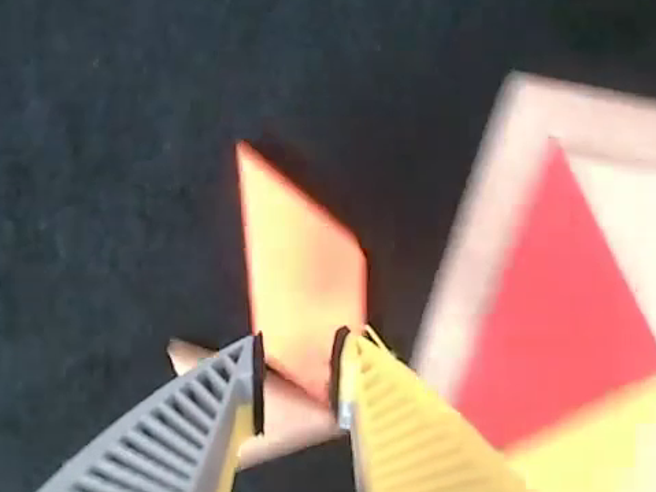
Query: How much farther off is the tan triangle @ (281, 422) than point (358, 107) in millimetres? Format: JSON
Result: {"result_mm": 28}
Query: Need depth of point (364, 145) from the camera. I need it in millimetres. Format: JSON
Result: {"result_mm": 132}
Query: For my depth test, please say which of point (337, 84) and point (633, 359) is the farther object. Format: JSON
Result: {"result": "point (633, 359)"}
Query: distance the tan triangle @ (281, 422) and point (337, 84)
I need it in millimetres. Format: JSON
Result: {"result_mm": 84}
